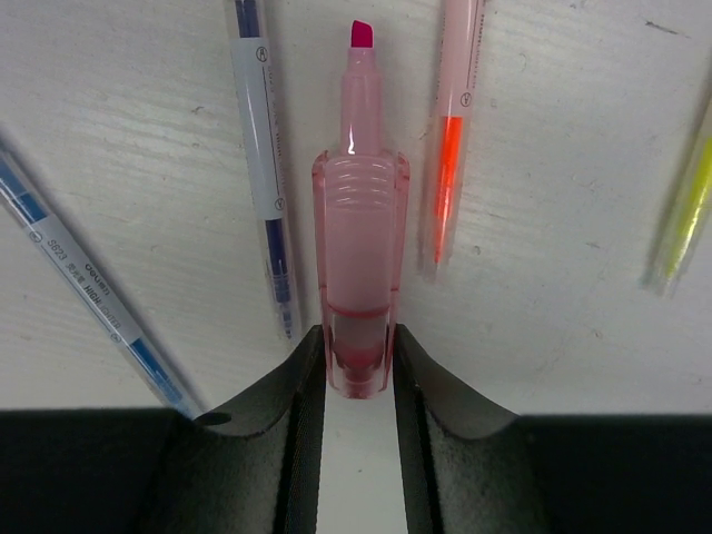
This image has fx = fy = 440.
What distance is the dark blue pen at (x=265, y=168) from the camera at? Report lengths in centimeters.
roughly 12.4 cm
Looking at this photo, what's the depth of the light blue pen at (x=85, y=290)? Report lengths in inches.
roughly 5.6 in
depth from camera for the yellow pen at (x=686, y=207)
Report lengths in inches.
roughly 5.3 in
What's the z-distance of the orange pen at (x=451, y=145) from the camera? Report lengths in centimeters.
roughly 12.3 cm
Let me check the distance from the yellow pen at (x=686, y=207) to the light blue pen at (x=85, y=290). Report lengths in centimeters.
roughly 19.4 cm
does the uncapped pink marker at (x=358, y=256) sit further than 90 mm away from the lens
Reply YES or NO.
YES
